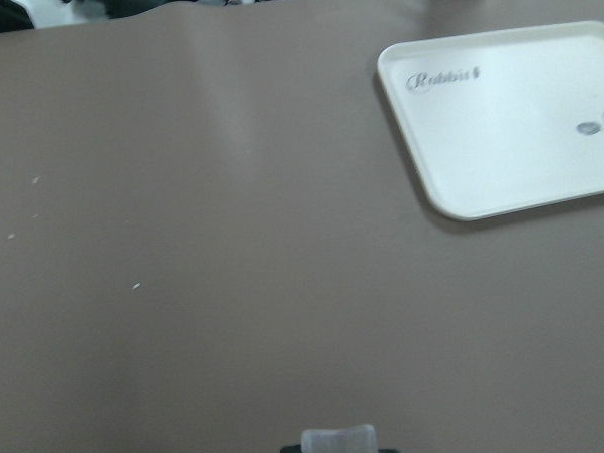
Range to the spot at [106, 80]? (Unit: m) approximately 0.469 meters
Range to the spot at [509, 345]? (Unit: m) approximately 0.360 meters
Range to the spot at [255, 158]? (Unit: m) approximately 0.432 meters
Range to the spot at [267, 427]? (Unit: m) approximately 0.326 meters
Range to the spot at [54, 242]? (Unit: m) approximately 0.385 meters
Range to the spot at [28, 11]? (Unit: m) approximately 0.522 meters
